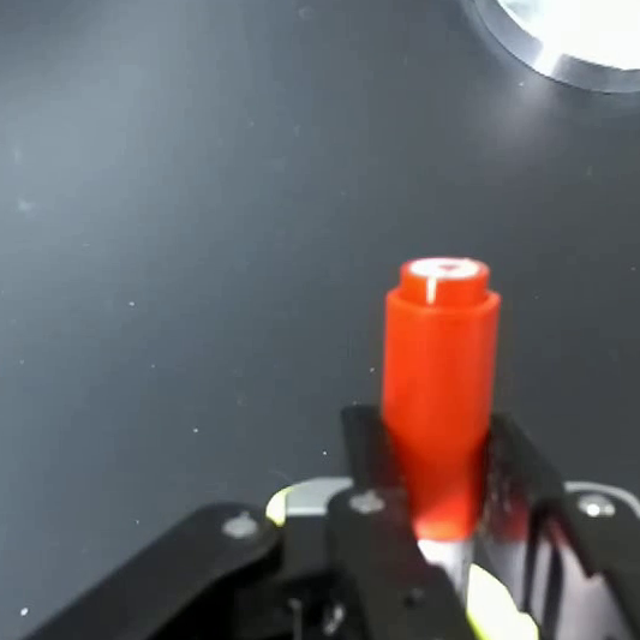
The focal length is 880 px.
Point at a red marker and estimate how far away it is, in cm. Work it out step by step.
Pixel: (441, 305)
Edges: (382, 417), (488, 425)
Span in pixels = √((488 − 382)² + (425 − 417)²) = 106 px
Actual span ≈ 1.9 cm
Distance from the camera = focal length × actual span ÷ span in pixels = 880 × 1.9 ÷ 106 = 15.8 cm
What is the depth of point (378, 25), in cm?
51.5
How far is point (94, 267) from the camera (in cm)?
40.9
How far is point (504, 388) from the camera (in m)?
0.412
